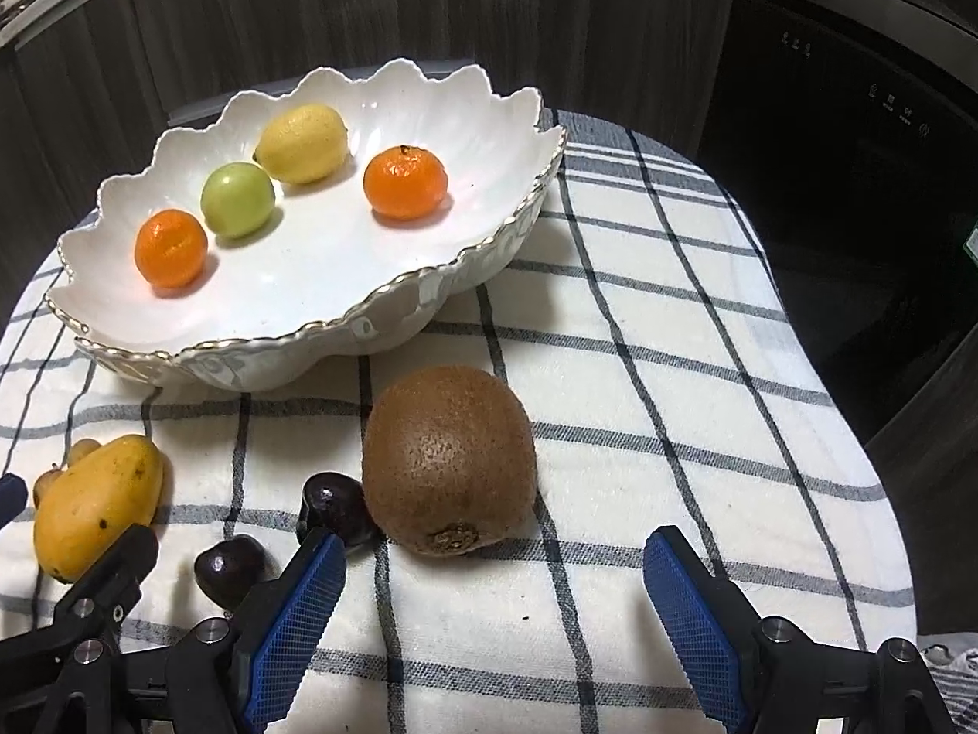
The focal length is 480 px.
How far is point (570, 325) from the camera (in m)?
0.222
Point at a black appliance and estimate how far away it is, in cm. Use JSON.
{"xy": [874, 182], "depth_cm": 33.1}
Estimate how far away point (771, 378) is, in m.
0.205
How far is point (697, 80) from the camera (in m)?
0.622
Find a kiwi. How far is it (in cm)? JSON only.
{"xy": [450, 459], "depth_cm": 13.1}
